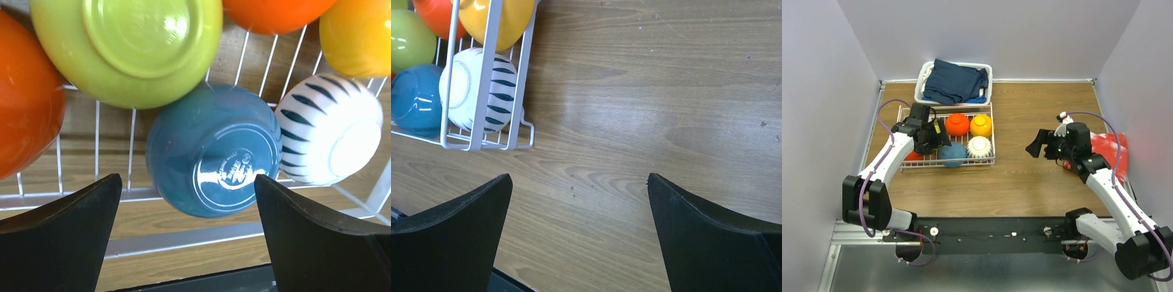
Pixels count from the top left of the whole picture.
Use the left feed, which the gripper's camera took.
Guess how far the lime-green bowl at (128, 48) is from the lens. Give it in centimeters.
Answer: Approximately 10.6 centimetres.
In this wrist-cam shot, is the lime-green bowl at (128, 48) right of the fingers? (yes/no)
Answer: No.
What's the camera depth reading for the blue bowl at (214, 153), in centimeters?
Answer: Approximately 15.8 centimetres.
